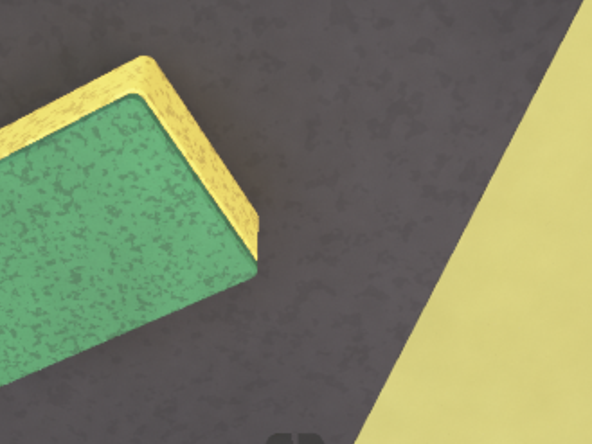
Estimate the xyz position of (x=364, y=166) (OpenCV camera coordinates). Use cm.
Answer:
(2.4, -1.9, 27.5)

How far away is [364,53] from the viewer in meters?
0.25

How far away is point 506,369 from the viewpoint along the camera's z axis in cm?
145.0

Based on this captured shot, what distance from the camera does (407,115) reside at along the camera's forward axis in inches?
10.42

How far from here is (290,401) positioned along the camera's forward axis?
0.34 metres

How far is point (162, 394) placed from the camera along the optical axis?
33.6cm

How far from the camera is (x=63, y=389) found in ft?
1.09

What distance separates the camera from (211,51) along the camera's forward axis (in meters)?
0.25

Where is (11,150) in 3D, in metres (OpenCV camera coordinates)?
(-0.085, -0.022, 0.238)

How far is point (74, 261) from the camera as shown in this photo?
0.25m
